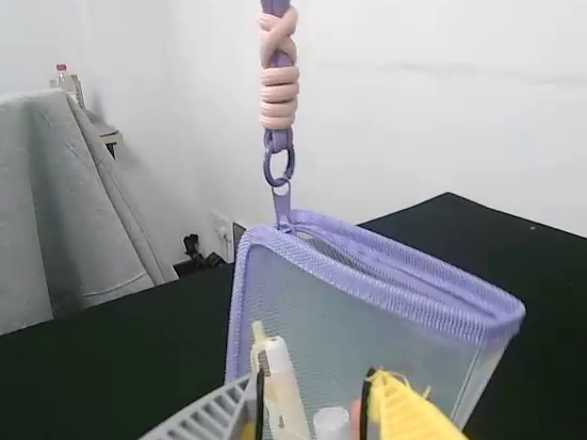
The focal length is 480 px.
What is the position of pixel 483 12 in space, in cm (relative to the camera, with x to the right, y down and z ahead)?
(31.4, -34.5, 81.2)

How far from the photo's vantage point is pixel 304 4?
1.175m

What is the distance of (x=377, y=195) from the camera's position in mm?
1147

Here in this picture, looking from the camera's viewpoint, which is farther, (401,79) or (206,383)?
(401,79)

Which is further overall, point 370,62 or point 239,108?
point 239,108

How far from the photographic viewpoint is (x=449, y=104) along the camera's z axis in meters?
0.912

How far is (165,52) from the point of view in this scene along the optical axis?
186.3cm

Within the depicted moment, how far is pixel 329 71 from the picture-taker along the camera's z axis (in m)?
1.177

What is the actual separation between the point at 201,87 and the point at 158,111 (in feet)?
0.950

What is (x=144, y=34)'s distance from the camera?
1827 millimetres

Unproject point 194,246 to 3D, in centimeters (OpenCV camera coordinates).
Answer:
(-43.7, 11.7, 212.8)

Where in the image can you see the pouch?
[385, 332]

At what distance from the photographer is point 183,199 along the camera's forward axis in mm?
2110

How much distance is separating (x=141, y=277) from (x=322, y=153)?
2.043 ft

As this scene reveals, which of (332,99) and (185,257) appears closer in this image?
(332,99)

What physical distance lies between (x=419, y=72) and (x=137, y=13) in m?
1.270

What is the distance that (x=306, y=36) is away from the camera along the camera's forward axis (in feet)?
3.968

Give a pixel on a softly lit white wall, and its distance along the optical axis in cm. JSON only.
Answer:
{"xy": [437, 97], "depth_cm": 93.2}

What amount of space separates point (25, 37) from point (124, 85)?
37.2 centimetres
